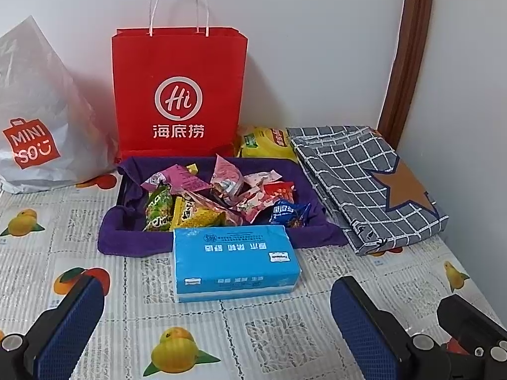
(1) Getting the white Miniso plastic bag at (28, 119) to the blue tissue pack at (221, 263) means moving it which way on screen, right or left?
Solution: Right.
(2) Vertical direction only, in the image: which way is the blue tissue pack at (221, 263) from the white Miniso plastic bag at (28, 119), up or down?
Solution: Down.
(3) With an aperture of 6 cm, is the gripper wide enough for the blue tissue pack at (221, 263)?
Solution: No.
